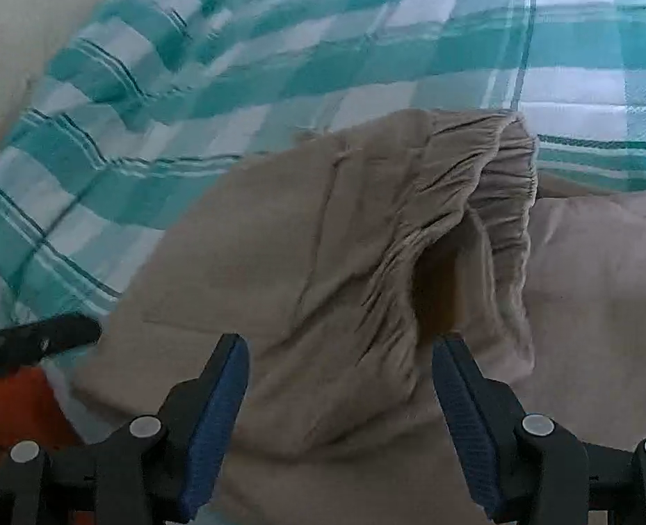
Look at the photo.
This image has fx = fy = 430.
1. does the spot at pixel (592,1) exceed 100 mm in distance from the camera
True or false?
true
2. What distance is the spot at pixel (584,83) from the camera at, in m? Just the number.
0.241
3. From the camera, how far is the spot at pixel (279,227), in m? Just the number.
0.220
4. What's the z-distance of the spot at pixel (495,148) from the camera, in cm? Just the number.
16.3
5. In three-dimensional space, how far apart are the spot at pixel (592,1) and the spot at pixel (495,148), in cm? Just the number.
27.5
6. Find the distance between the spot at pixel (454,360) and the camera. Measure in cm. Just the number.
9.6
